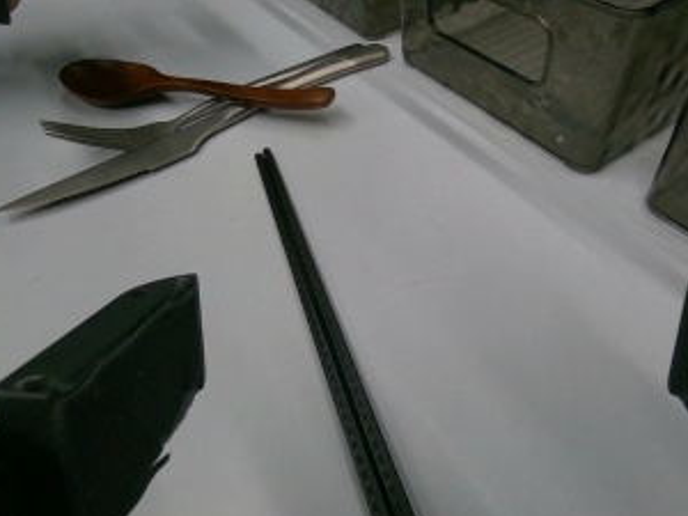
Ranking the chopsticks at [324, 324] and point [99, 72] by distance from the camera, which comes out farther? point [99, 72]
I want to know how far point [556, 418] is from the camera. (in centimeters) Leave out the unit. 15.5
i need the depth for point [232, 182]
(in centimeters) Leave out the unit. 25.7
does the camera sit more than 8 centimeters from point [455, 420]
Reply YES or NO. YES.
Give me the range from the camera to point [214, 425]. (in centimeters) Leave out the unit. 17.3
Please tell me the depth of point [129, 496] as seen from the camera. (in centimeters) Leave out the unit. 6.9
